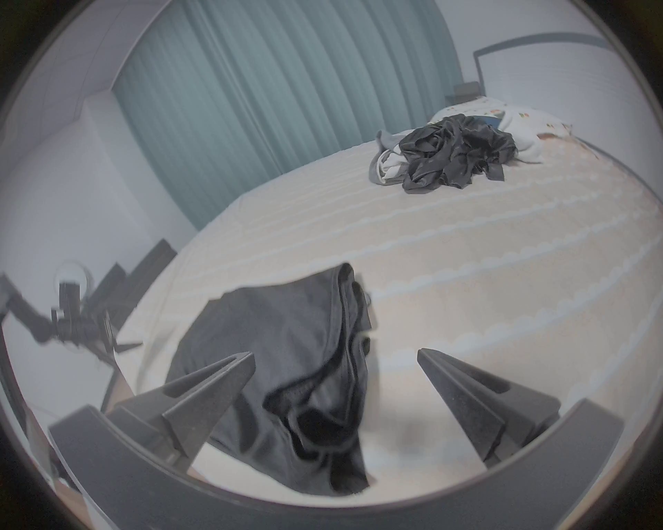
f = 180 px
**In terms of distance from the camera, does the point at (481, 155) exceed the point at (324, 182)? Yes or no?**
No

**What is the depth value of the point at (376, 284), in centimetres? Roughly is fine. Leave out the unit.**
21

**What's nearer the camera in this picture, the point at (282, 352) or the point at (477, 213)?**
point at (282, 352)

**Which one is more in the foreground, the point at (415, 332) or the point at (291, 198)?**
point at (415, 332)

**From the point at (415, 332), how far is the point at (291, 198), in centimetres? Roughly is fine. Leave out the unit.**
61

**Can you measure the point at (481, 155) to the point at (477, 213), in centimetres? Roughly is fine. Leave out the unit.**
21

